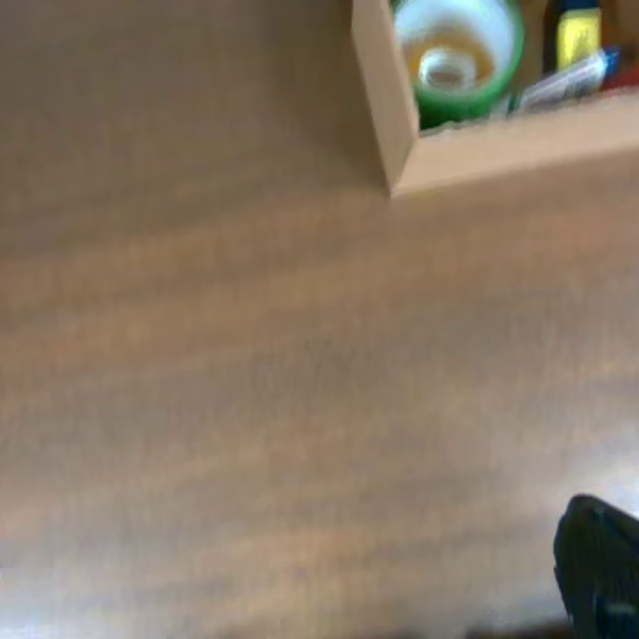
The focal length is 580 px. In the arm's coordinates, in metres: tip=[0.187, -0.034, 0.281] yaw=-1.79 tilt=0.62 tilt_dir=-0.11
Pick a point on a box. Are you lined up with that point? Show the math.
Box: at (622, 121)
Where the gripper would land, going straight down: (312, 443)
Gap right in the image ~ 0.186 m
Gap up in the image ~ 0.194 m
Image right, in the arm's axes = (cos(yaw), sin(yaw)) = (cos(-1.79), sin(-1.79)) = (-0.217, -0.976)
Image up, in the arm's axes = (-sin(yaw), cos(yaw)) = (0.976, -0.217)
Move = gap right * image right + gap up * image up = 0.186 * (-0.217, -0.976) + 0.194 * (0.976, -0.217) = (0.149, -0.224) m
Goal = tip + move = (0.187, -0.034) + (0.149, -0.224) = (0.336, -0.258) m
Distance to move = sqrt(0.149**2 + (-0.224)**2) = 0.269 m
Lined up (within 0.02 m)? 0.269 >= 0.02, so no
